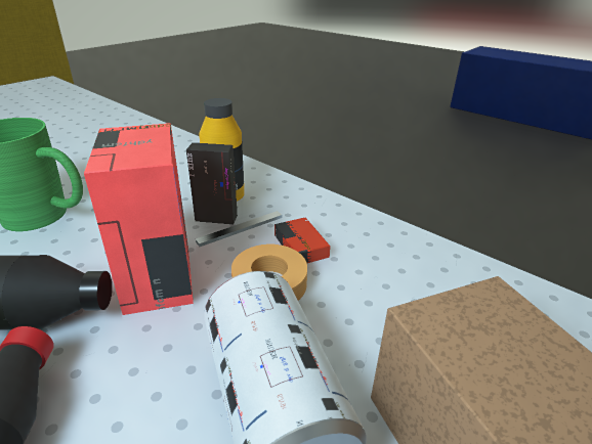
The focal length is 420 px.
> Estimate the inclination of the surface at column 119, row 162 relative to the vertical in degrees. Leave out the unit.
90
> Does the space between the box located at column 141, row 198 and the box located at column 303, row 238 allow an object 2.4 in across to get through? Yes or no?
Yes
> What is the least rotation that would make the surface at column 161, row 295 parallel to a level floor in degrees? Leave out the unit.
90
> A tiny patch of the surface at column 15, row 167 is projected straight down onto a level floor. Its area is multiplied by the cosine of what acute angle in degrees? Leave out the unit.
89
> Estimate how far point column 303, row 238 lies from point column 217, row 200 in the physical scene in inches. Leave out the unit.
4.0
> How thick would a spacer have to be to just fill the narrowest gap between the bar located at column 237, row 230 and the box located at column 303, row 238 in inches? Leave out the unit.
1.0
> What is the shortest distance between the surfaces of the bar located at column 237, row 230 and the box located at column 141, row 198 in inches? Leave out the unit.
0.4
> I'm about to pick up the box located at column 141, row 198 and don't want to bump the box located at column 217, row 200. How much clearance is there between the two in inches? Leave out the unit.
1.8
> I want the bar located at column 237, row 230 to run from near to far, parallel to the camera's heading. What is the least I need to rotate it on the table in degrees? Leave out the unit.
54
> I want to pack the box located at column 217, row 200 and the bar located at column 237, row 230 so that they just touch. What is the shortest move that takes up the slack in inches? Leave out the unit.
0.3
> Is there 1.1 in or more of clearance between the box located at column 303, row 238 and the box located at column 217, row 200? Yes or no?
Yes
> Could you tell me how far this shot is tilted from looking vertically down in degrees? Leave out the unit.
56
